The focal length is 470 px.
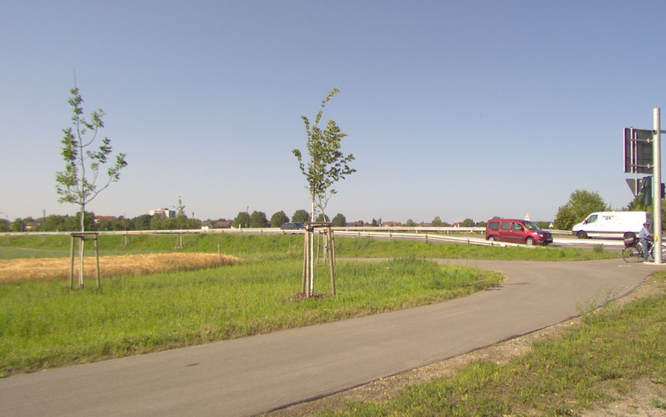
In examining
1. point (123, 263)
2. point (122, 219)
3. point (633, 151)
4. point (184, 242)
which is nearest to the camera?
point (633, 151)

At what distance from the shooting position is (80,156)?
1440cm

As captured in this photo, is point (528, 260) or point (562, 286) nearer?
point (562, 286)

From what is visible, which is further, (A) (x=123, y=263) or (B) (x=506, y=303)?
(A) (x=123, y=263)

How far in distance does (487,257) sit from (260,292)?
1504 centimetres

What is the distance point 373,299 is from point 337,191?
11230 millimetres

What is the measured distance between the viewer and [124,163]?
1521 centimetres

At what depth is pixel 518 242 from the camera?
1113 inches

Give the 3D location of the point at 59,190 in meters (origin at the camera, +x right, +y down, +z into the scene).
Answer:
(-8.15, -0.51, 14.48)

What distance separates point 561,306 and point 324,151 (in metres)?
6.07

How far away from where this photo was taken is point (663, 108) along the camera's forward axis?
18192 millimetres

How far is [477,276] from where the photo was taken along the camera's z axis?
1508cm

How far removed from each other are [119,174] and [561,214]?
2290 inches

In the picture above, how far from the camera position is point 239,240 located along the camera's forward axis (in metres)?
53.1

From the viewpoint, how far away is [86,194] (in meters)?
14.8

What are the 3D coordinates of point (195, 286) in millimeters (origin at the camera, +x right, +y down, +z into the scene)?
(-4322, 2377, 14976)

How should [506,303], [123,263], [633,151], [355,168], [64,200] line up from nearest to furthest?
[506,303] < [355,168] < [64,200] < [633,151] < [123,263]

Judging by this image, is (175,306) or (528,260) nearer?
(175,306)

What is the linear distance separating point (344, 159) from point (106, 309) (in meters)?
6.25

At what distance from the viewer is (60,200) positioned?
46.6 feet

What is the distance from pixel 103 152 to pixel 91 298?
4.32 metres

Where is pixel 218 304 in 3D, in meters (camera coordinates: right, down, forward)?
(-2.65, 2.14, 10.93)

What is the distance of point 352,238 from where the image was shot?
132 feet
